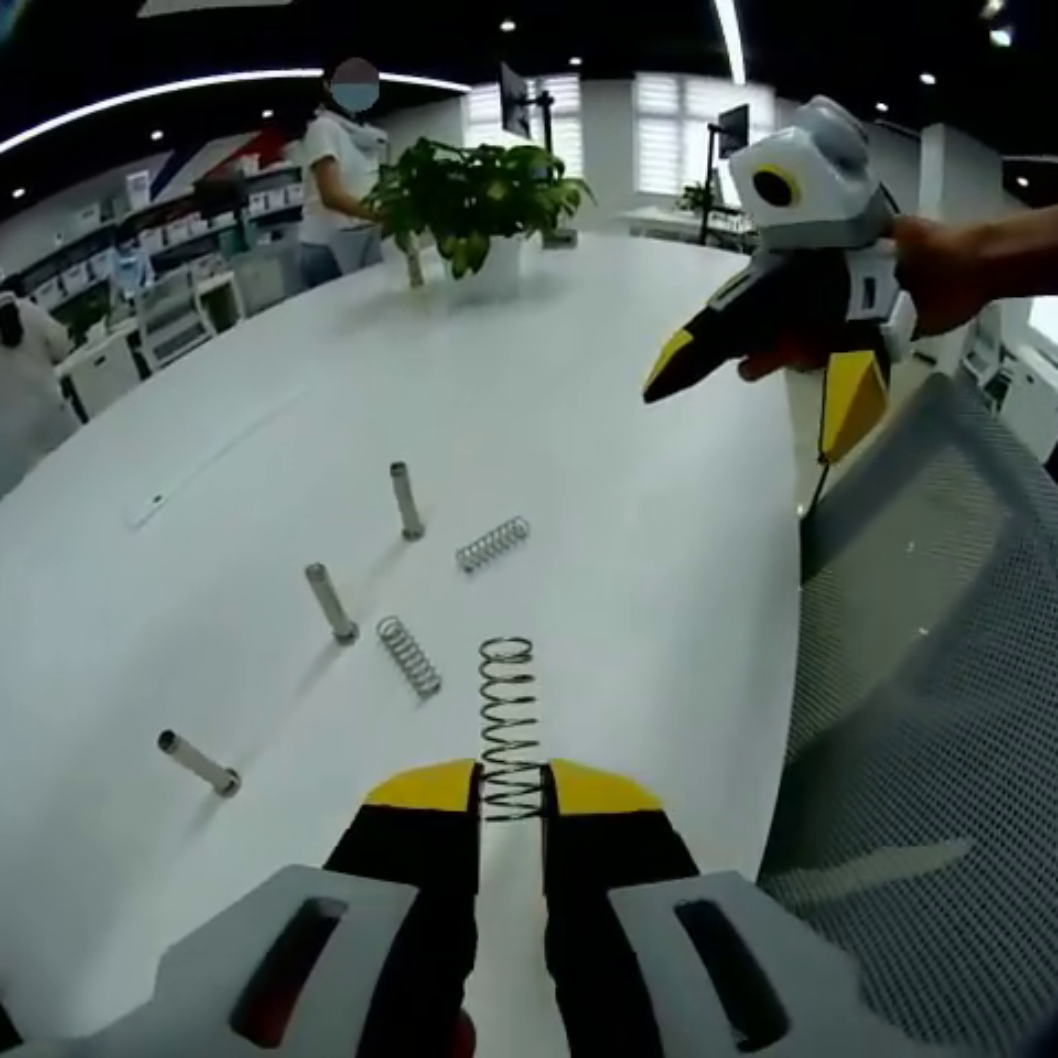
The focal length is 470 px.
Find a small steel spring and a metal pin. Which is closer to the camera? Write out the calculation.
Small steel spring: pixel (514, 530), depth ≈ 31.3 cm
Metal pin: pixel (225, 781), depth ≈ 18.5 cm
Comparison: 18.5 < 31.3
Closer to the camera: metal pin
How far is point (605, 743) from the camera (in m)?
0.212
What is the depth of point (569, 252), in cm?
117.3
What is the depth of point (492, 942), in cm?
14.5
